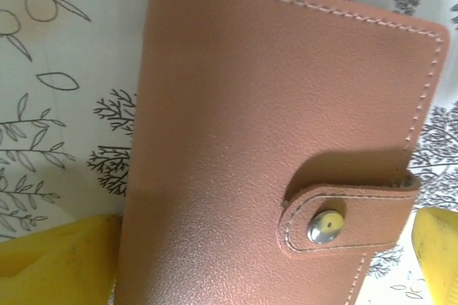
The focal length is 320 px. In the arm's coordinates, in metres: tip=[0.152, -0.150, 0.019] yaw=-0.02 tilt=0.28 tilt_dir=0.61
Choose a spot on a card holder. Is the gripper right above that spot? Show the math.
Card holder: pixel (274, 144)
Where the gripper would land: (266, 226)
Offset right in the picture: about -0.001 m
Offset up in the picture: about 0.031 m
Picture right, in the arm's axes = (cos(yaw), sin(yaw)) = (cos(-0.02), sin(-0.02)) = (1.000, -0.020)
Picture up, in the arm's axes = (-sin(yaw), cos(yaw)) = (0.020, 1.000)
Move = offset right * picture right + offset up * picture up = -0.001 * (1.000, -0.020) + 0.031 * (0.020, 1.000) = (0.000, 0.031) m
Target = tip + move = (0.152, -0.150) + (0.000, 0.031) = (0.152, -0.119) m
Length of the move = sqrt(0.000^2 + 0.031^2) = 0.031 m
Lined up (within 0.02 m)? 0.031 >= 0.02, so no
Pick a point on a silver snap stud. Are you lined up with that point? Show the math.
Silver snap stud: pixel (326, 227)
Where the gripper would land: (266, 226)
Offset right in the picture: about 0.012 m
Offset up in the picture: about 0.009 m
Picture right, in the arm's axes = (cos(yaw), sin(yaw)) = (cos(-0.02), sin(-0.02)) = (1.000, -0.020)
Picture up, in the arm's axes = (-sin(yaw), cos(yaw)) = (0.020, 1.000)
Move = offset right * picture right + offset up * picture up = 0.012 * (1.000, -0.020) + 0.009 * (0.020, 1.000) = (0.012, 0.009) m
Target = tip + move = (0.152, -0.150) + (0.012, 0.009) = (0.164, -0.141) m
Length of the move = sqrt(0.012^2 + 0.009^2) = 0.015 m
Lined up (within 0.02 m)? 0.015 < 0.02, so yes
